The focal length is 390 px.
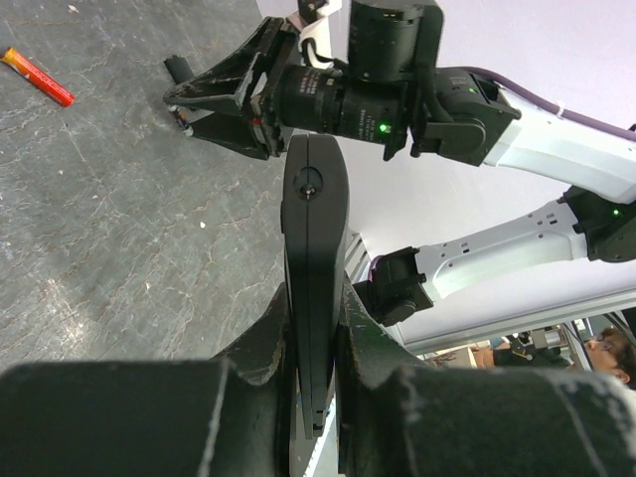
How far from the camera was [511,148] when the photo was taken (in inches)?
13.41

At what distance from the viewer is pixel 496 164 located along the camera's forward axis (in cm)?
35.2

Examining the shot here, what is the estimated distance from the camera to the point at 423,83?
0.31 meters

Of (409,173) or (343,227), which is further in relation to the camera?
(409,173)

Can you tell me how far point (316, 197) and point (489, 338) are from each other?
2.849ft

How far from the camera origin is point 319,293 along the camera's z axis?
86mm

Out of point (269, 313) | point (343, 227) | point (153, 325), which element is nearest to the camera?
point (343, 227)

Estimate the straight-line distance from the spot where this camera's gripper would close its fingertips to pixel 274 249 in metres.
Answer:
0.35

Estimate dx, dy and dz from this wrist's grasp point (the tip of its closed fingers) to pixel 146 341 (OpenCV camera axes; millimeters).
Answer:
(-124, 53, 126)

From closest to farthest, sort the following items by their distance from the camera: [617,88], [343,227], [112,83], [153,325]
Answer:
[343,227], [153,325], [112,83], [617,88]

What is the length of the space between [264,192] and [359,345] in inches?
17.74

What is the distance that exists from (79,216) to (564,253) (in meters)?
0.49

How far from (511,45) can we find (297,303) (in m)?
0.80

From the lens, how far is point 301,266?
8.1cm

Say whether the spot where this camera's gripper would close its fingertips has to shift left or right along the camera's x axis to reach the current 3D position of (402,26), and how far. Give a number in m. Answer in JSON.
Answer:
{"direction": "right", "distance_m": 0.058}

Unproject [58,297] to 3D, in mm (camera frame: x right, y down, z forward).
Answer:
(-158, 35, 229)

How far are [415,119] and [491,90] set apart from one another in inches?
2.92

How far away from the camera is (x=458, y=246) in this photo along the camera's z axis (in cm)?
50.1

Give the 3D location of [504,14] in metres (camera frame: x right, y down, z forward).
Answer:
(0.323, -0.404, 0.691)

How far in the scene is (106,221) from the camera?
0.908 feet

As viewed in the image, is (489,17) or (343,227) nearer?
(343,227)

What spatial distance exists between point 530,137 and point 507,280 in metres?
0.55

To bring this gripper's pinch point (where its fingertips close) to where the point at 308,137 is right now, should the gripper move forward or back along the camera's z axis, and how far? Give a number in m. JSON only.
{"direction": "back", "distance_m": 0.065}

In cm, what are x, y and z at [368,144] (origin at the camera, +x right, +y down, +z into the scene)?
(9.1, -19.5, 80.4)

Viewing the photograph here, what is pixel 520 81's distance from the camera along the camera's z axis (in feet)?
2.35

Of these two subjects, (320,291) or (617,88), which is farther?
(617,88)

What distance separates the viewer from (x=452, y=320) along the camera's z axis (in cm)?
87.2
